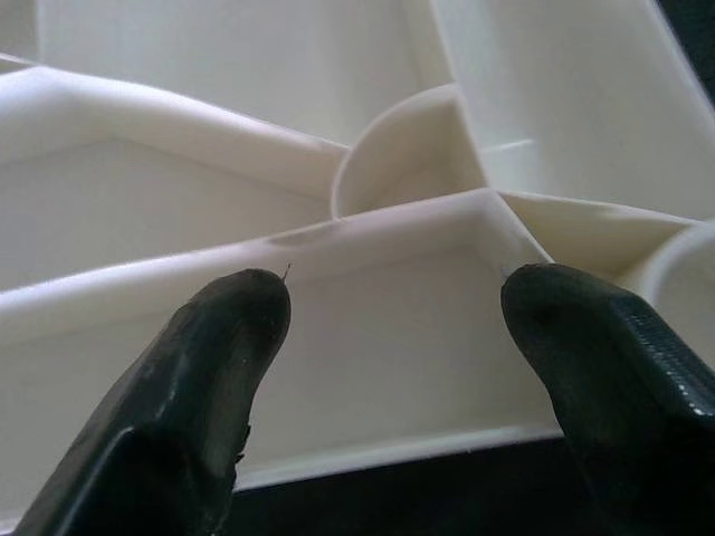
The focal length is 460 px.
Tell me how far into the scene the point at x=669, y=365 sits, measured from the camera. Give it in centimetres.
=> Looks like 6.1 centimetres.
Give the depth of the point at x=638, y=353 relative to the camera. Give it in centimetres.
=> 6.3 centimetres.
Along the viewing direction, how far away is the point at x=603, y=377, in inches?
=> 2.7 inches or so.
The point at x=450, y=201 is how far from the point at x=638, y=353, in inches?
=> Somewhere around 2.3 inches.
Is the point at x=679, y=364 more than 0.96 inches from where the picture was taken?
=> yes
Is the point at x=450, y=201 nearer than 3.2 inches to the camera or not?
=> no
